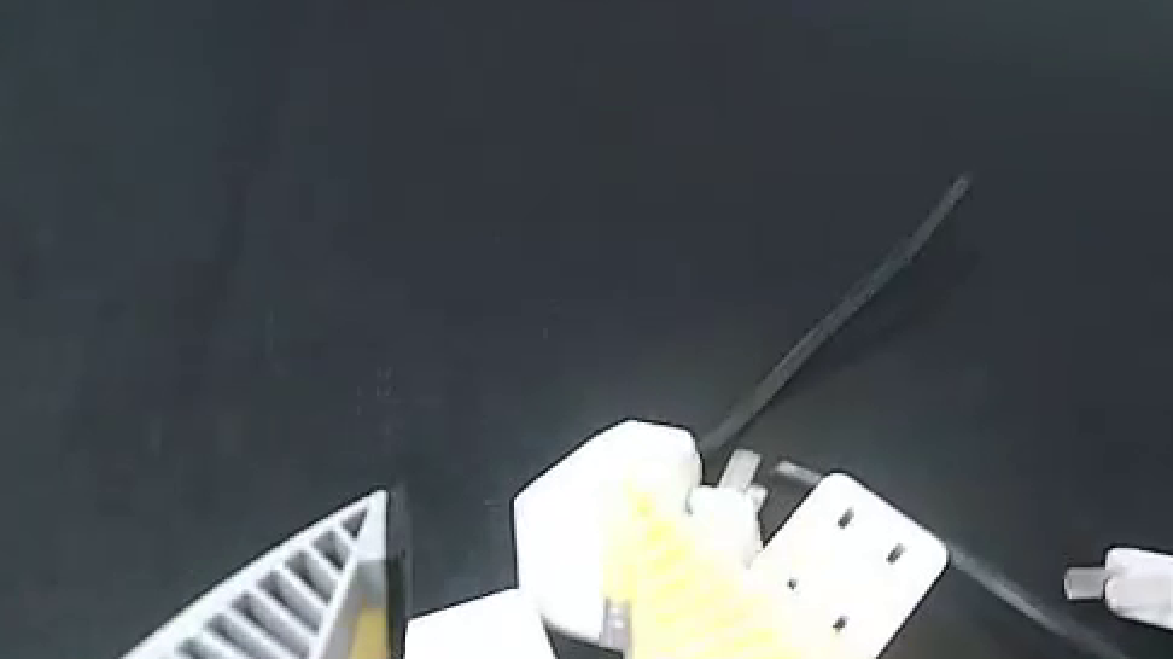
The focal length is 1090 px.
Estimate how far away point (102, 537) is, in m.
0.246
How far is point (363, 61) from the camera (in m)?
0.352
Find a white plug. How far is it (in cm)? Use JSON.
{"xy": [1171, 592], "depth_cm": 23.1}
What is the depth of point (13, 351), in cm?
27.6
